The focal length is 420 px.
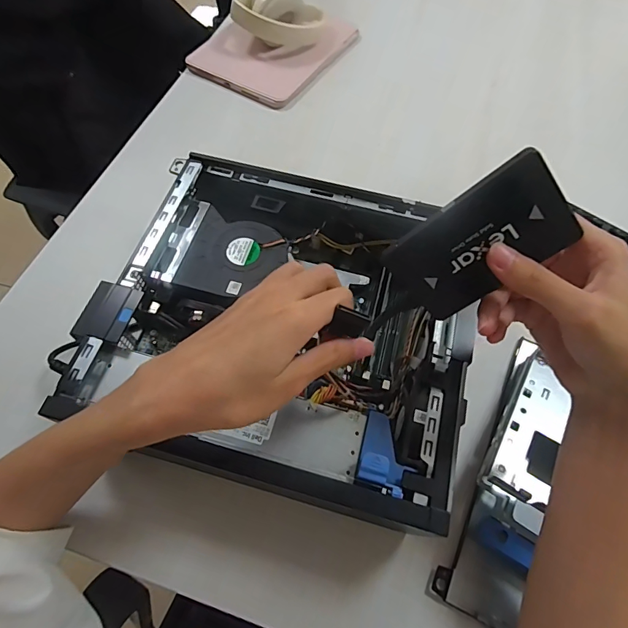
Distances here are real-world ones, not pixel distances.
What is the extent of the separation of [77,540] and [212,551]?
4.49 inches

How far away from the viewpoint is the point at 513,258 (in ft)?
0.793

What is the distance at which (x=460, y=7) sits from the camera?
2.530 ft

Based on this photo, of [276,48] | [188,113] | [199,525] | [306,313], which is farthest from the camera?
[276,48]

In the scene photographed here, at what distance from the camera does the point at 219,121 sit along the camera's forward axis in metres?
0.617

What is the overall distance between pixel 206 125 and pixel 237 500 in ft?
1.674

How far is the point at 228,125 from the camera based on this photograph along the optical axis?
0.617 metres

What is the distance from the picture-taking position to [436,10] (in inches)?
29.97

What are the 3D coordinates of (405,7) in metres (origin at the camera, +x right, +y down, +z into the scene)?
(0.168, -0.561, 0.763)

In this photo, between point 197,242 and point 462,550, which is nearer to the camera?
point 462,550

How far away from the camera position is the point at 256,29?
67.5cm

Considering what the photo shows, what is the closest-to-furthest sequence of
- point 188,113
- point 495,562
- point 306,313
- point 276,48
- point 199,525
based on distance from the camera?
point 306,313 → point 495,562 → point 199,525 → point 188,113 → point 276,48

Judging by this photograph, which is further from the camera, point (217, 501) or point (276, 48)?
point (276, 48)

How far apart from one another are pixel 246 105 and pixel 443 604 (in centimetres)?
66.4

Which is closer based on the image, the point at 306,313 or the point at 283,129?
the point at 306,313

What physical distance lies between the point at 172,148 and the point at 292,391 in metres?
0.494

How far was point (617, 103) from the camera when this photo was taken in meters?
0.672

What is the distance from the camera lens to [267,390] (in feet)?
0.775

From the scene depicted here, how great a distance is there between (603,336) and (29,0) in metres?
0.783

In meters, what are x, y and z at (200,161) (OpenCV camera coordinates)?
(-0.120, -0.161, 0.438)

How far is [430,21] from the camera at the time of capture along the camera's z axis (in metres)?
0.742

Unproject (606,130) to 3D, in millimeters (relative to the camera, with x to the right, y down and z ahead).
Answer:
(435, -273, 619)

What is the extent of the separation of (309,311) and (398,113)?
0.518 m
